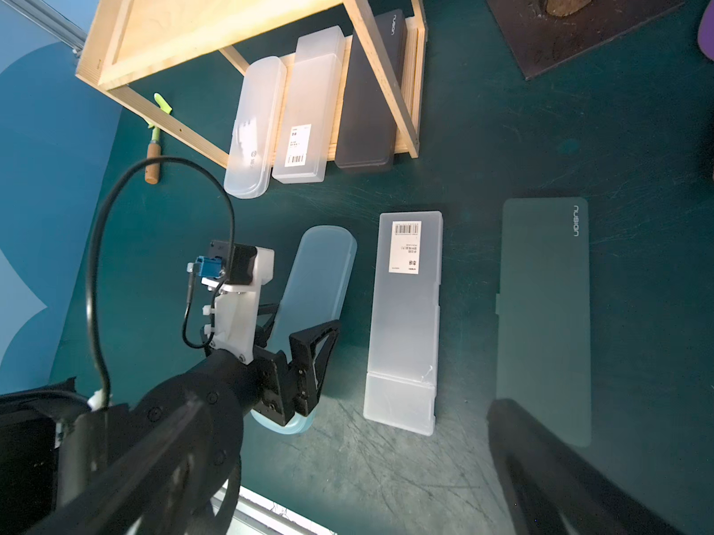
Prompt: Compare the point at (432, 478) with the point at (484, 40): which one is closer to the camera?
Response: point at (432, 478)

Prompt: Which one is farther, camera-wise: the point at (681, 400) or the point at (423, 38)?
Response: point at (423, 38)

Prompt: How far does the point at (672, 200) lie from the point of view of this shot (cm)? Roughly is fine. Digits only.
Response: 28

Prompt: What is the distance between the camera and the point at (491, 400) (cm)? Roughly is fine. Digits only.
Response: 31

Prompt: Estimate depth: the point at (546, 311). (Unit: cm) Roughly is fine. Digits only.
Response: 28

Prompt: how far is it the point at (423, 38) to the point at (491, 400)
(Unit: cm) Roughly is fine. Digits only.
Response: 41

